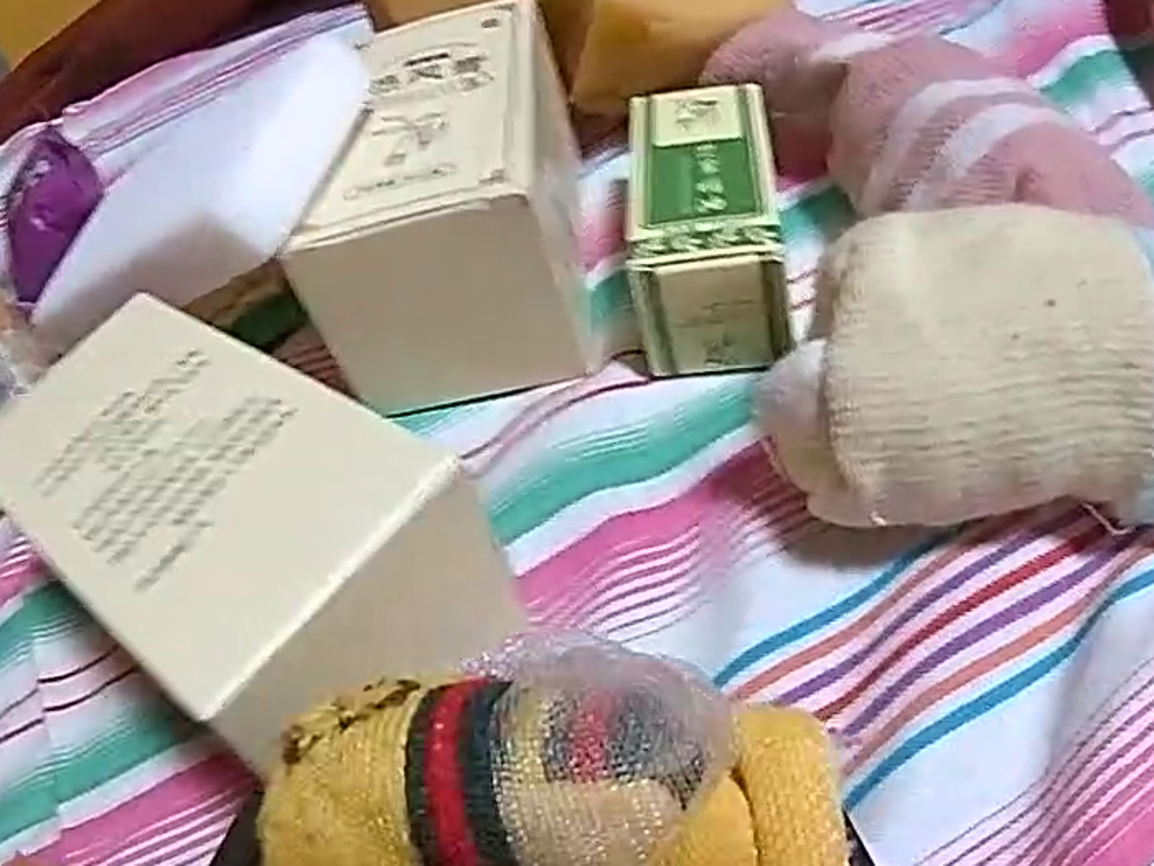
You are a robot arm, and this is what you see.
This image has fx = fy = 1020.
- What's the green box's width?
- ~31 millimetres.
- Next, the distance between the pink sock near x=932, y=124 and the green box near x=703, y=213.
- ~53 millimetres.
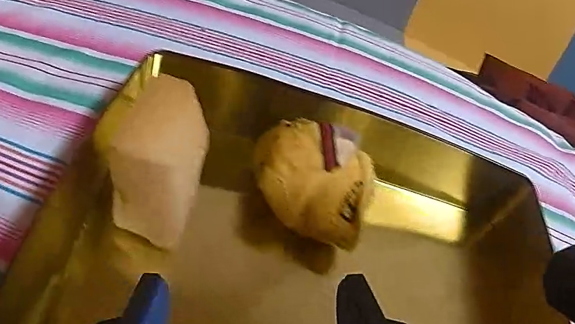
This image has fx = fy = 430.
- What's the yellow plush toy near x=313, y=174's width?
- ~68 millimetres.
